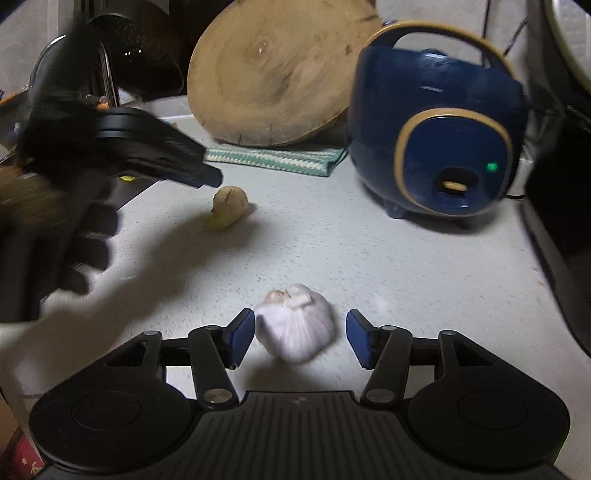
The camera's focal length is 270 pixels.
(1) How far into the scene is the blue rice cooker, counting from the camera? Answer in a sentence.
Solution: I'd say 19.8 centimetres.
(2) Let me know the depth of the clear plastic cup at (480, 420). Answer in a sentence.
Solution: I don't see a clear plastic cup.
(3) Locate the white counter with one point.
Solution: (406, 266)
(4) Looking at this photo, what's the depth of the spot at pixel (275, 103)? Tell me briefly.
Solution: Somewhere near 40.3 centimetres.
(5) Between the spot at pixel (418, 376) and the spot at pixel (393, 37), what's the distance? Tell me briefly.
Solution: Roughly 32.1 centimetres in a straight line.
